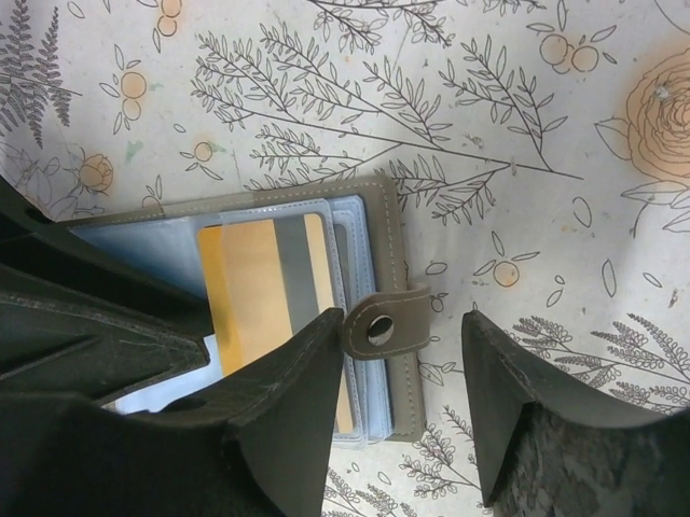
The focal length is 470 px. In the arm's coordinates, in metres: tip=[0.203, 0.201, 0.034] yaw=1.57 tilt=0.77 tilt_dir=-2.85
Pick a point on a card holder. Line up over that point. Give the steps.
Card holder: at (385, 325)
Going straight down, the gripper lands at: (403, 319)
Offset right in the picture ~ -0.006 m
Offset up in the picture ~ -0.002 m
Picture right, in the arm's axes = (cos(yaw), sin(yaw)) = (cos(1.57), sin(1.57)) = (0.001, 1.000)
Picture up, in the arm's axes = (-sin(yaw), cos(yaw)) = (-1.000, 0.001)
Move = offset right * picture right + offset up * picture up = -0.006 * (0.001, 1.000) + (-0.002) * (-1.000, 0.001) = (0.002, -0.006) m
New position = tip + move = (0.203, 0.201) + (0.002, -0.006) = (0.205, 0.195) m
Length of the move = sqrt(0.002**2 + (-0.006)**2) = 0.006 m
Lined up before the move (within 0.02 m)? 0.006 < 0.02, so yes
